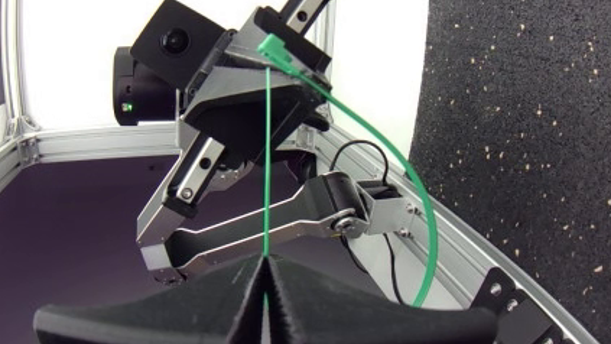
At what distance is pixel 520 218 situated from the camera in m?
0.296

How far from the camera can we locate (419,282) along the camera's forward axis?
0.482 metres

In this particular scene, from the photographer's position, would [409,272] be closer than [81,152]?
Yes

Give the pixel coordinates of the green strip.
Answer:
(267,146)

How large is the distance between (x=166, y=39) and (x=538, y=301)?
1.263 ft

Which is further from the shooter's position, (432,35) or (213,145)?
(432,35)

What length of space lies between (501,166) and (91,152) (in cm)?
77.4

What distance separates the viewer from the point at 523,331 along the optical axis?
225 mm

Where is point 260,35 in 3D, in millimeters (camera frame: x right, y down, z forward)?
(-18, -58, 131)

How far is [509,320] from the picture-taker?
24.9cm

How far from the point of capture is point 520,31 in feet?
0.881

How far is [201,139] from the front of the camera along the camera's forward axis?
0.579 ft

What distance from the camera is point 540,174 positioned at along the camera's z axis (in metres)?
0.270

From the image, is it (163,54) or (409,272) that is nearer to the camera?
(163,54)

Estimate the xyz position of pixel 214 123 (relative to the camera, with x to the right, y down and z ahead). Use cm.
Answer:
(-4.4, -2.4, 15.4)

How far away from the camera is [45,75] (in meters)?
0.566

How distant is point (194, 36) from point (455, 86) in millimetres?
331

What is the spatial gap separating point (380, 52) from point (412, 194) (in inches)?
10.53
